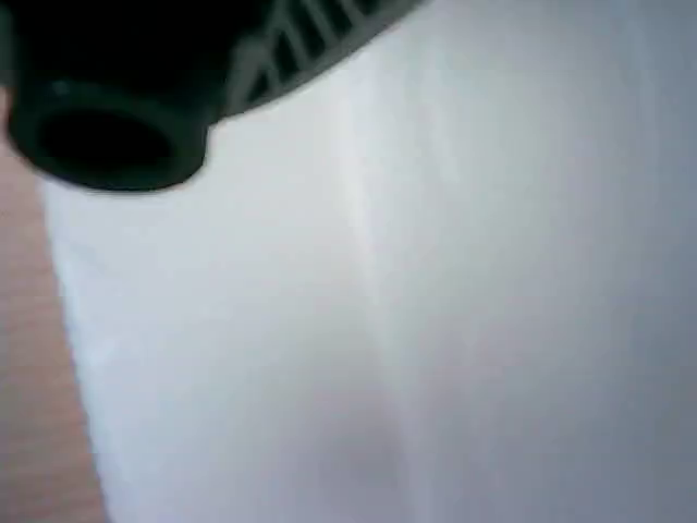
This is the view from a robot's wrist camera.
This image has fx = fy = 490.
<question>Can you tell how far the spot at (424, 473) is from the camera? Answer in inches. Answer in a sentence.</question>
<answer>The spot at (424, 473) sits 9.8 inches from the camera.</answer>
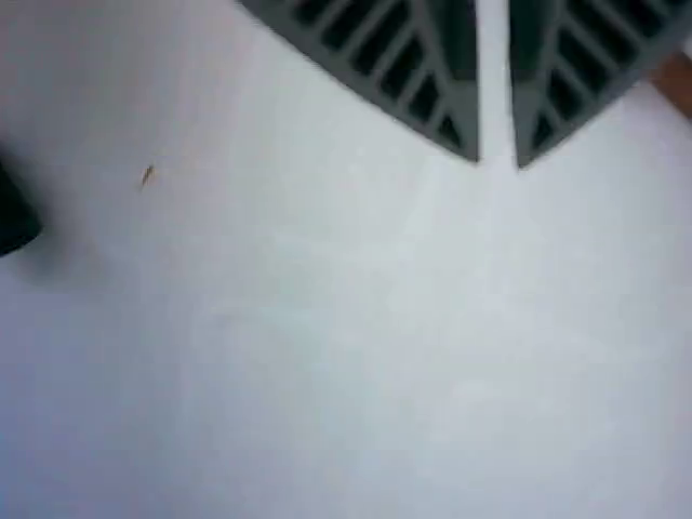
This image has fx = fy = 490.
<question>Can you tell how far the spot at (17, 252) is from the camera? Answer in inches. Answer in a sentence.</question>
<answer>The spot at (17, 252) sits 9.0 inches from the camera.</answer>
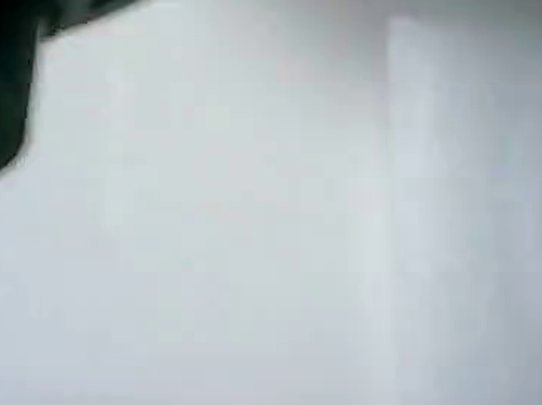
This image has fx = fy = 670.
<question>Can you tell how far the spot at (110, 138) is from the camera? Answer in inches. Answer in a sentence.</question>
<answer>The spot at (110, 138) sits 7.7 inches from the camera.</answer>
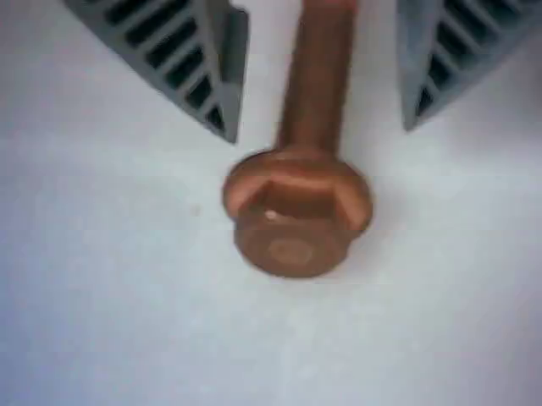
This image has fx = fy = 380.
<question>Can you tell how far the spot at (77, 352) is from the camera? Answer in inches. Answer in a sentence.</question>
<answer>The spot at (77, 352) sits 7.1 inches from the camera.</answer>
